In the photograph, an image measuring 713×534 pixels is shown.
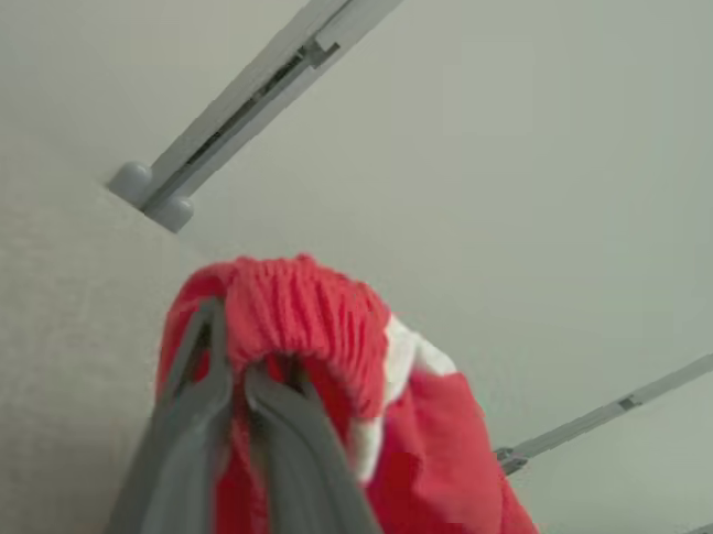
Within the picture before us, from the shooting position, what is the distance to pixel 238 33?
57.3 centimetres

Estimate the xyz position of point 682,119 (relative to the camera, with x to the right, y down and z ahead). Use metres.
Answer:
(0.419, -0.193, 0.786)

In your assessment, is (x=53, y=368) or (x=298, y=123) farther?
(x=298, y=123)

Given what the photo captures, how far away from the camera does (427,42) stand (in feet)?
2.06

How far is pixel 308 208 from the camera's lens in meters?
0.74

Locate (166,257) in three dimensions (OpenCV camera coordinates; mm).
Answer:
(-116, -6, 318)

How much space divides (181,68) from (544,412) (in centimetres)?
99.8

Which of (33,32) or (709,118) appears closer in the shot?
(33,32)

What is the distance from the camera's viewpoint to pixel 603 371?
114.1 cm

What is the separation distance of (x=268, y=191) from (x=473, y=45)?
11.55 inches

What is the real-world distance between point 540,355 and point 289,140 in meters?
0.66

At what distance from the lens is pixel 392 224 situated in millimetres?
787

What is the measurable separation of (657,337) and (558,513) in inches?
28.05

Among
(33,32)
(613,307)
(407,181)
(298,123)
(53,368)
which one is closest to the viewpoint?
(53,368)

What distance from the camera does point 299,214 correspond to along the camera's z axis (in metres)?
0.74

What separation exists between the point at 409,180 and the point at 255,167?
0.679 ft

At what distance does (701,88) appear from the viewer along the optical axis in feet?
2.50

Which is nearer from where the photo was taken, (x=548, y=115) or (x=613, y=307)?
(x=548, y=115)

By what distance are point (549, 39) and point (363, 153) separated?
9.52 inches

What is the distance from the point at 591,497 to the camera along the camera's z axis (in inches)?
60.00

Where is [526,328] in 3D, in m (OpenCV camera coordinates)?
(0.287, 0.107, 1.005)

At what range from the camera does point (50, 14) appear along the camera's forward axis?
507 millimetres

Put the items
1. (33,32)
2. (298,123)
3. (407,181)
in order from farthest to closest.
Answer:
(407,181) > (298,123) > (33,32)
